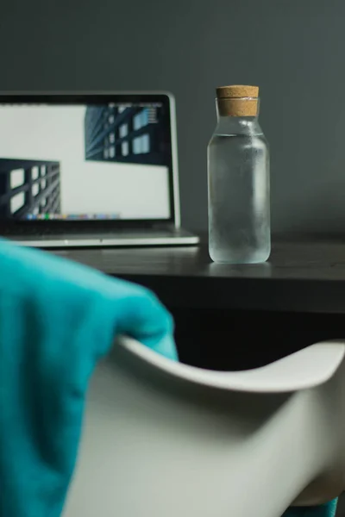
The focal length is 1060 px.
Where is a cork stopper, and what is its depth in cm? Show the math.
Position in the image: (237, 100)
Endpoints: (216, 100), (258, 100)
Span in the image = 258 - 216 = 42 px
True span ≈ 5.8 cm
Depth = focal length * true span / span in the image = 1060 * 5.8 / 42 = 146.4 cm
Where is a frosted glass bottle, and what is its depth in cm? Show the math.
Position in the image: (239, 180)
Endpoints: (237, 85), (241, 263)
Span in the image = sqrt((241 - 237)^2 + (263 - 85)^2) = 178 px
True span ≈ 25.6 cm
Depth = focal length * true span / span in the image = 1060 * 25.6 / 178 = 152.4 cm
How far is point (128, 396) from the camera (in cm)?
106.3
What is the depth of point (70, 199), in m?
1.975
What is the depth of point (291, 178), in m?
2.081
